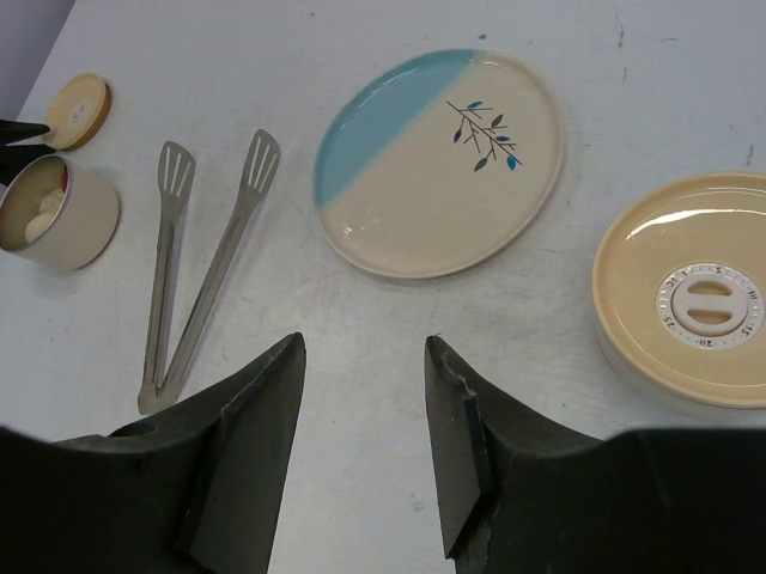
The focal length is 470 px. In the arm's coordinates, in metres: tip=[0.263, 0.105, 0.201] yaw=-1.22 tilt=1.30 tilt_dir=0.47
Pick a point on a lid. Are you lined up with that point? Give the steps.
Lid: at (679, 268)
Going straight down, the gripper lands at: (484, 418)
Offset right in the image ≈ 0.115 m
Offset up in the image ≈ 0.058 m
Image right, in the arm's axes = (cos(yaw), sin(yaw)) = (cos(-1.22), sin(-1.22)) = (0.344, -0.939)
Image up, in the arm's axes = (-sin(yaw), cos(yaw)) = (0.939, 0.344)
Move = offset right × image right + offset up × image up = 0.115 × (0.344, -0.939) + 0.058 × (0.939, 0.344) = (0.094, -0.088) m
Target = tip + move = (0.263, 0.105) + (0.094, -0.088) = (0.357, 0.017) m
Distance to move = √(0.094² + (-0.088)²) = 0.129 m
Lined up (within 0.02 m)? 0.129 ≥ 0.02, so no
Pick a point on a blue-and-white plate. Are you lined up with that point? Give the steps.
Blue-and-white plate: at (439, 162)
Going straight down, the gripper lands at: (484, 418)
Offset right in the image ≈ -0.018 m
Offset up in the image ≈ 0.199 m
Image right, in the arm's axes = (cos(yaw), sin(yaw)) = (cos(-1.22), sin(-1.22)) = (0.344, -0.939)
Image up, in the arm's axes = (-sin(yaw), cos(yaw)) = (0.939, 0.344)
Move = offset right × image right + offset up × image up = -0.018 × (0.344, -0.939) + 0.199 × (0.939, 0.344) = (0.181, 0.085) m
Target = tip + move = (0.263, 0.105) + (0.181, 0.085) = (0.444, 0.190) m
Distance to move = √(0.181² + 0.085²) = 0.200 m
Lined up (within 0.02 m)? 0.200 ≥ 0.02, so no
